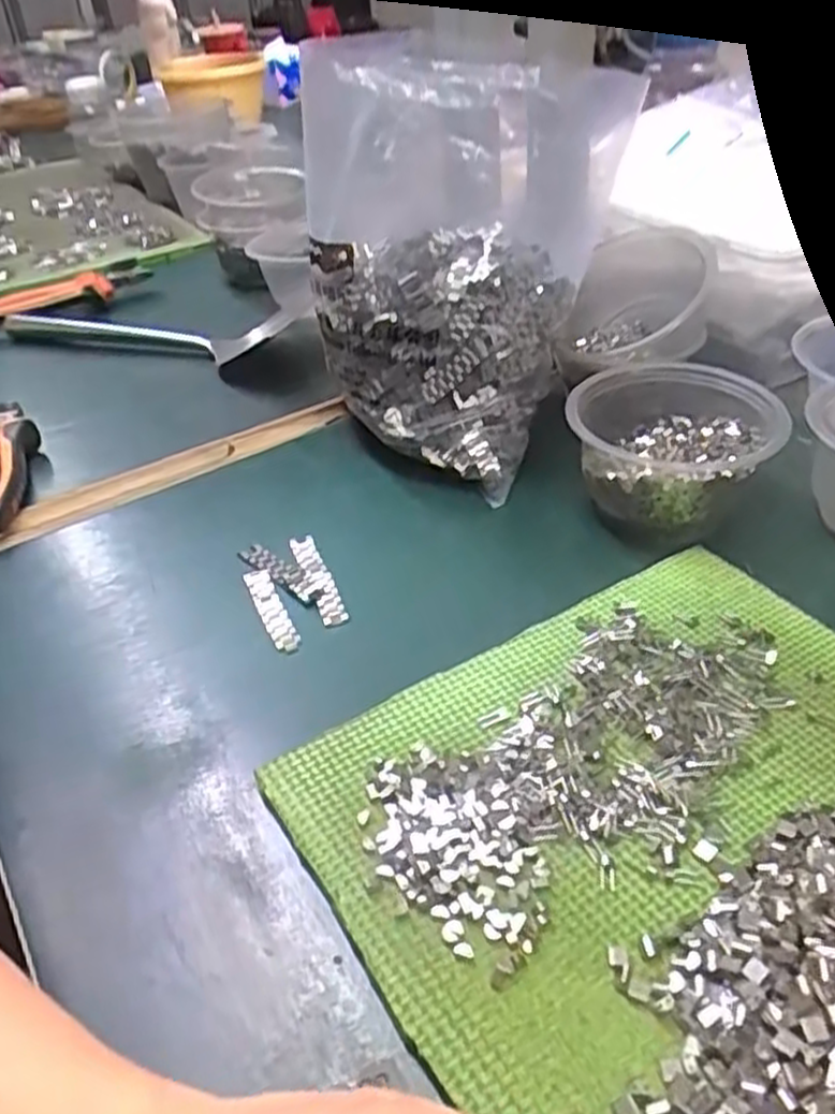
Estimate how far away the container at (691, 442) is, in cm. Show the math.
Edge pixels: (565, 420), (792, 420)
Physical size: about 12.6 cm
Apparent size = 792 - 565 = 227 px
Focal length: about 850 px
Distance from the camera = focal length * physical size / apparent size = 850 * 12.6 / 227 = 47.2 cm
